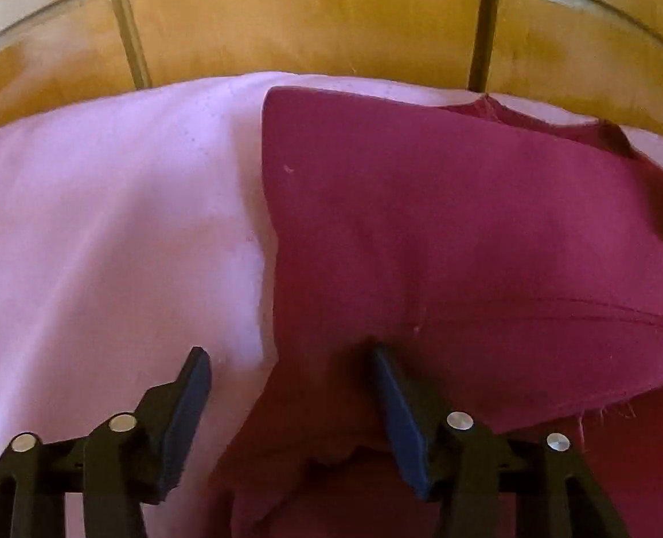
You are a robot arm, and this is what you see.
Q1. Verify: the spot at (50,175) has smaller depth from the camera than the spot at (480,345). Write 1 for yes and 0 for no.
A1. 0

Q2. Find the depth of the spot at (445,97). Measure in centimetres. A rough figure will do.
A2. Roughly 27 centimetres.

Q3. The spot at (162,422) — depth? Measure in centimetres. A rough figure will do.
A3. Roughly 7 centimetres.

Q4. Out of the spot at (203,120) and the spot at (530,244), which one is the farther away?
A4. The spot at (203,120).

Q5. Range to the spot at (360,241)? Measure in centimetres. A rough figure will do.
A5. Roughly 14 centimetres.

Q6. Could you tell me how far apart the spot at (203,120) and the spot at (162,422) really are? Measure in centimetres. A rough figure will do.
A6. Roughly 24 centimetres.

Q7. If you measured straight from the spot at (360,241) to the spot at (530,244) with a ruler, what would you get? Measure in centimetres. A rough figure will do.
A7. Roughly 8 centimetres.

